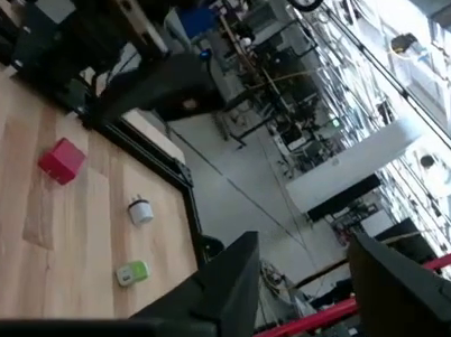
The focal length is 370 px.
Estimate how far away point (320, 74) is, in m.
5.301
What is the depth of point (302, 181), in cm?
509.2
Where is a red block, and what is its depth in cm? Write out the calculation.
Pixel: (61, 161)
Opposite edges: (49, 176), (76, 147)
Size in the image = sqrt((76 - 49)^2 + (176 - 147)^2) = 40 px
Real size ≈ 5.7 cm
Distance = focal length * real size / size in the image = 370 * 5.7 / 40 = 52.7 cm
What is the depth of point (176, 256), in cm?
68.6
